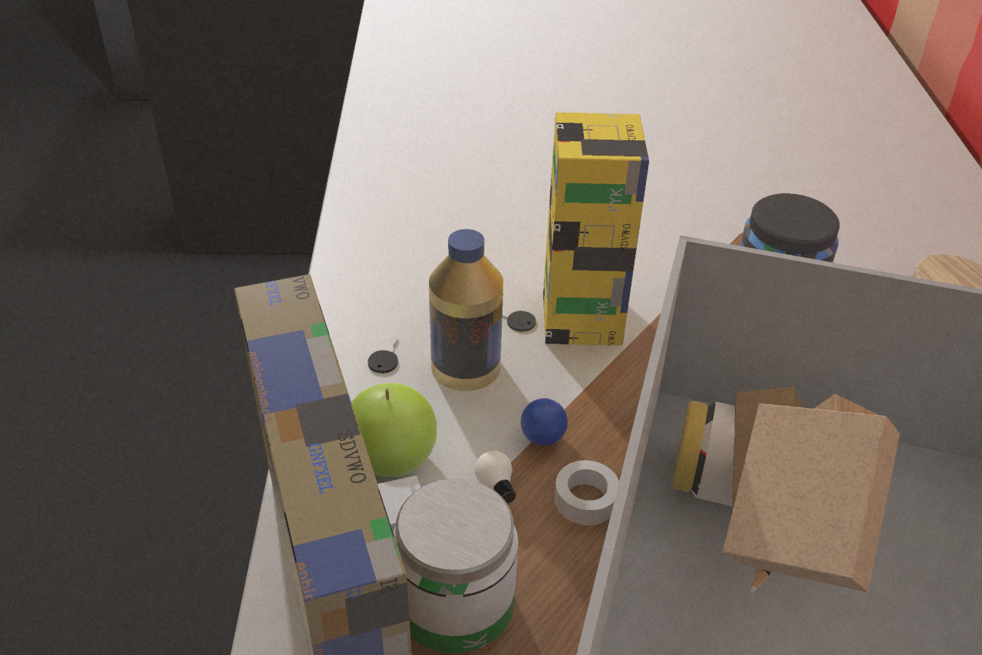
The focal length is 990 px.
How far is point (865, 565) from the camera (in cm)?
60.2
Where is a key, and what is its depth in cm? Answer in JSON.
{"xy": [384, 358], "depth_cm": 91.0}
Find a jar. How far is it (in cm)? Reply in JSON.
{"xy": [457, 564], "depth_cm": 63.1}
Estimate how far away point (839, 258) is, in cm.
104.5
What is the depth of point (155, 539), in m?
1.57
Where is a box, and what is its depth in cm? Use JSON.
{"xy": [593, 226], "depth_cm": 84.4}
